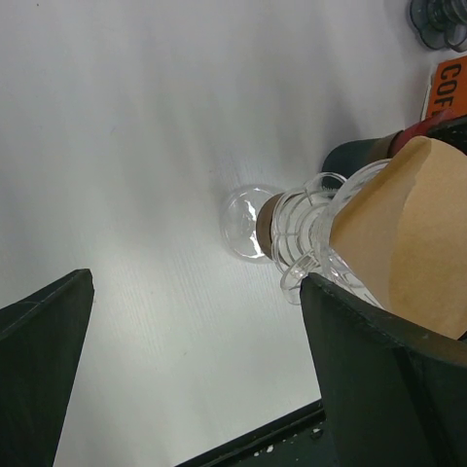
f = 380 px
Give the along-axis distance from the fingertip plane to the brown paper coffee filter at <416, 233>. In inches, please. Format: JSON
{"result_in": 1.8}

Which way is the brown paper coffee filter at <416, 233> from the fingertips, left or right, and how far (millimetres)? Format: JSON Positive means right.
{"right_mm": 116}

